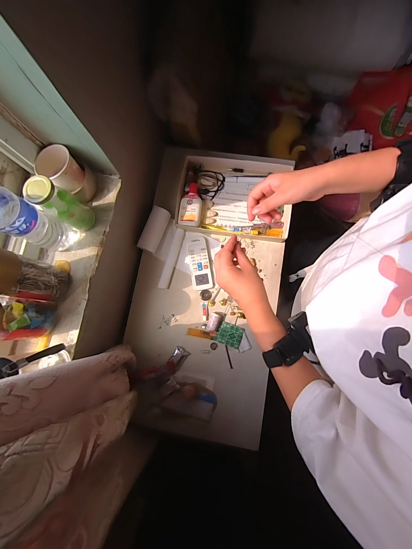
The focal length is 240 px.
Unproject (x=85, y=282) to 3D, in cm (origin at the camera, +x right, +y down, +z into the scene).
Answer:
(-24.5, 1.7, 49.5)

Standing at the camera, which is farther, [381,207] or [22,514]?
[381,207]

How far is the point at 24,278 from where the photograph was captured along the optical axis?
40.6 cm

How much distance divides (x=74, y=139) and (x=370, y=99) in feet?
3.546

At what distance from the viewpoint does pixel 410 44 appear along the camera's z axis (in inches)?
31.37

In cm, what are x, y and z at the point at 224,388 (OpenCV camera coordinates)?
(4.7, 29.3, 62.7)

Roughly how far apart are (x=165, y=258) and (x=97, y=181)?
25.4 centimetres

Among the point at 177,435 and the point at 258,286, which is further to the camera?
the point at 177,435

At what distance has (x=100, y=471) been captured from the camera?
1.341ft

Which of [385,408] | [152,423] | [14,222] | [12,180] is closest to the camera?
[385,408]

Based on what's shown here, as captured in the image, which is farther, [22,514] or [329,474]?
[329,474]

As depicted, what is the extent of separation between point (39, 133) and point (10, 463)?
1.663 feet

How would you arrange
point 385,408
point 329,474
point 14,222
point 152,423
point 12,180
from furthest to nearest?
1. point 152,423
2. point 12,180
3. point 14,222
4. point 329,474
5. point 385,408

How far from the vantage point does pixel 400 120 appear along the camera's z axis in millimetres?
895

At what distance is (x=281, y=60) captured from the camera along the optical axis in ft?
2.953

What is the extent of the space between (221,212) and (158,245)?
204mm

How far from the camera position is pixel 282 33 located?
2.766ft

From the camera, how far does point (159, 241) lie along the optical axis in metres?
0.693

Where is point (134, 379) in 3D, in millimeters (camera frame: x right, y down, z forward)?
(-178, 263, 610)

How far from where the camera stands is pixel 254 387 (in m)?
0.612

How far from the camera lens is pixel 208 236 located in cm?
69.5

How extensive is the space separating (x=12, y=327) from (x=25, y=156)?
31.0 centimetres

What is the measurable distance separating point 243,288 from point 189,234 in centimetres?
35.4
